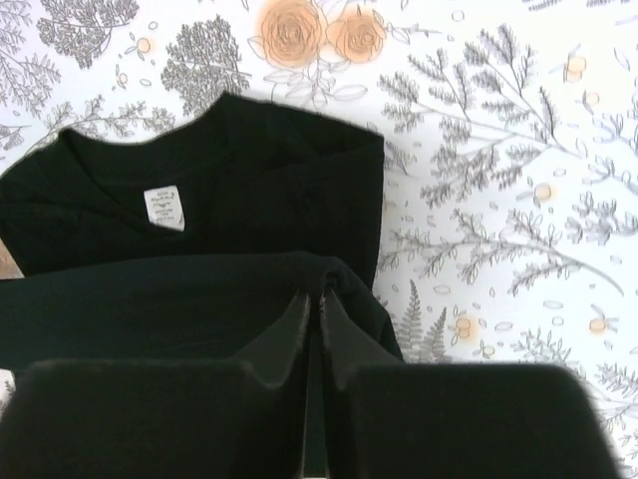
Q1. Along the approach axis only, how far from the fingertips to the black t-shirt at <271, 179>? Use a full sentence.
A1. The black t-shirt at <271, 179> lies ahead of the gripper tips, along the gripper axis, by 10.4 centimeters.

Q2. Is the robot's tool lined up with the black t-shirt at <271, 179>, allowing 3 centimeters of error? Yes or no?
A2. No.

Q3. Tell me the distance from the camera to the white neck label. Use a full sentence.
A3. The z-distance from the camera to the white neck label is 27.2 centimeters.

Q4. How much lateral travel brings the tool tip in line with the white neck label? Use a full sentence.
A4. With respect to the gripper tips, the lateral displacement of the white neck label is 10.6 centimeters to the left.

